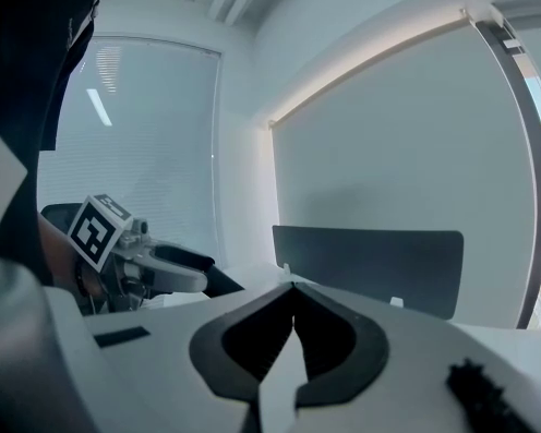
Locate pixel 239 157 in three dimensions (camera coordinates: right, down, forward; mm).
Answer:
(-218, -395, 1075)

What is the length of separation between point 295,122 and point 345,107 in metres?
0.366

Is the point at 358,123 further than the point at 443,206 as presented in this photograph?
Yes

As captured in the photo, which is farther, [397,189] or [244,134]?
[244,134]

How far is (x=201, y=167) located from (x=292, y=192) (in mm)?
603

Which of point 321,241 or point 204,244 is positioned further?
point 204,244

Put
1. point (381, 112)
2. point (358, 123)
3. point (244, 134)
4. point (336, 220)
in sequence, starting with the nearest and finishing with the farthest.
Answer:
point (381, 112) < point (358, 123) < point (336, 220) < point (244, 134)

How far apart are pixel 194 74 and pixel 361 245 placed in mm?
1483

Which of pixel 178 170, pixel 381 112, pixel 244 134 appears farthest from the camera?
pixel 244 134

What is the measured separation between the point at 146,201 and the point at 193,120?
58.5 centimetres

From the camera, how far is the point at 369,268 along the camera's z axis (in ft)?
1.451

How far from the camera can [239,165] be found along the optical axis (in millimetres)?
1076

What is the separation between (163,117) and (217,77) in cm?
51.6

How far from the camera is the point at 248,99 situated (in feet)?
3.539

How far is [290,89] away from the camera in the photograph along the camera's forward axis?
756 mm

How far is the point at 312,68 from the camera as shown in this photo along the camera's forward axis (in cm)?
58.5

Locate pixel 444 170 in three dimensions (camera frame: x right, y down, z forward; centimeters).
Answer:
(55.1, -13.6, 33.9)

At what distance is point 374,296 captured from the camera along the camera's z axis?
431 mm

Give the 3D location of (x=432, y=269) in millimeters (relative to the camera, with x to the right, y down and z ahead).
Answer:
(385, 144, 281)

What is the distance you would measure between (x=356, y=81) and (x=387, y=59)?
0.173 meters

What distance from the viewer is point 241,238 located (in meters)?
1.087

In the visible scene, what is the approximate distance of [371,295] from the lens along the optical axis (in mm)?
442

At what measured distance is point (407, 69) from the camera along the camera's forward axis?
341 millimetres
